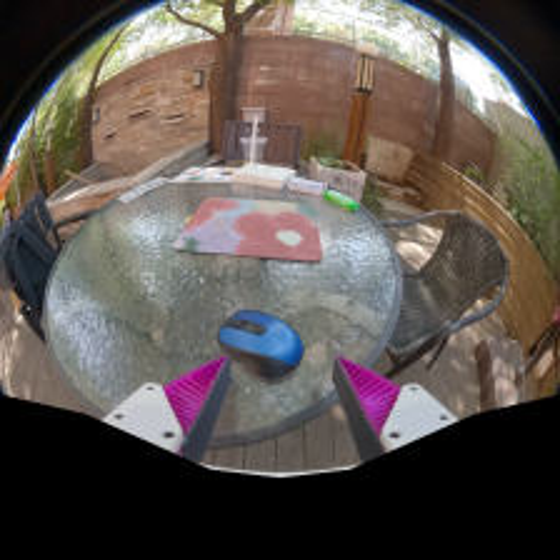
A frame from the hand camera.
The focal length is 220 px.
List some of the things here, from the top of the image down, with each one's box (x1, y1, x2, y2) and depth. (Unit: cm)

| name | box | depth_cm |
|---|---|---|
| planter box | [365, 135, 415, 185] | 284.7 |
| planter box | [310, 158, 368, 202] | 165.0 |
| white box | [232, 165, 295, 190] | 54.7 |
| green bottle | [322, 188, 360, 212] | 51.2 |
| floral mouse pad | [175, 198, 322, 260] | 39.7 |
| wicker chair | [382, 210, 508, 378] | 85.7 |
| blue computer mouse | [218, 310, 305, 380] | 20.8 |

